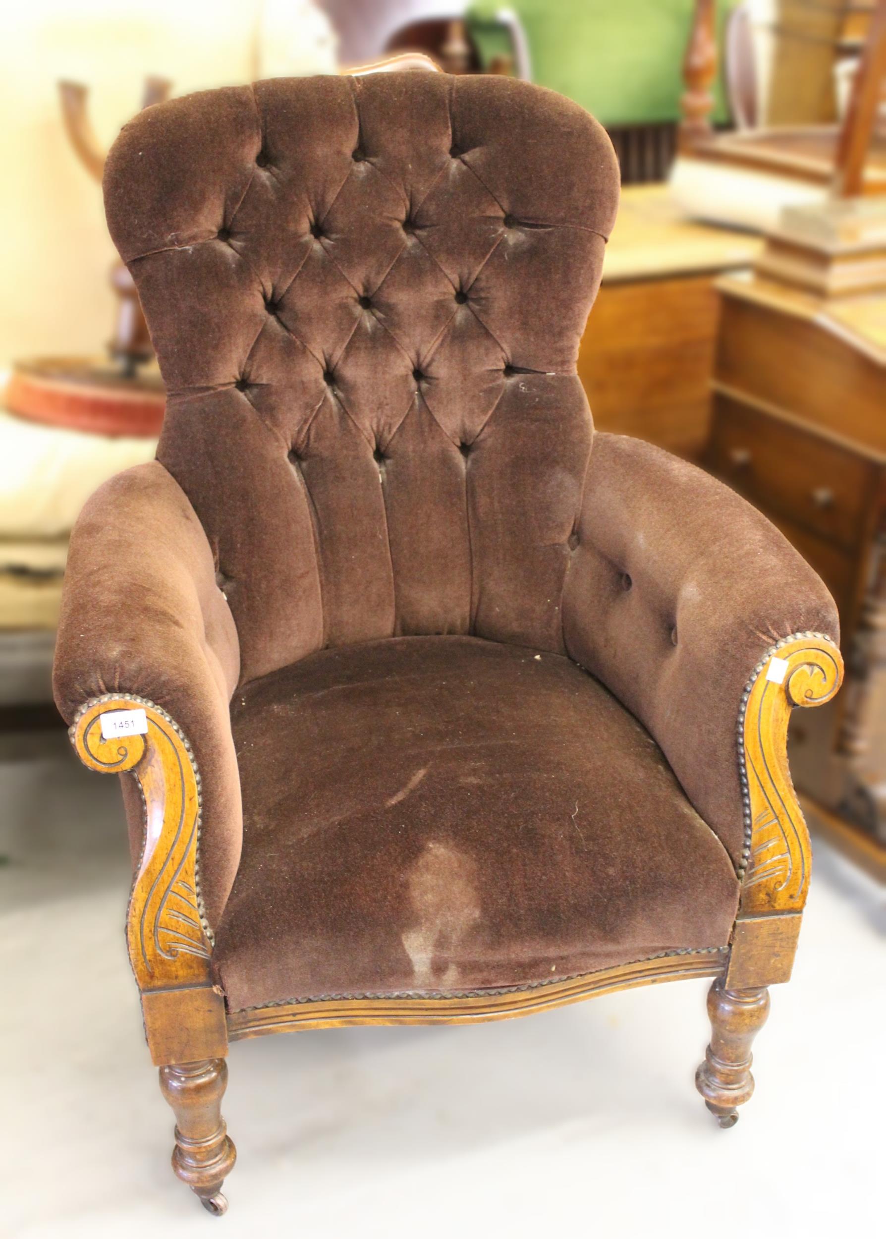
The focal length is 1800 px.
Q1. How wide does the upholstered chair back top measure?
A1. 0.6 m

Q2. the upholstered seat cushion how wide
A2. 0.5 m

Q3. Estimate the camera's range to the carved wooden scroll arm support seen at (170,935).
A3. 1.7 m

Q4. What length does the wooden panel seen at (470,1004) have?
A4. 0.5 m

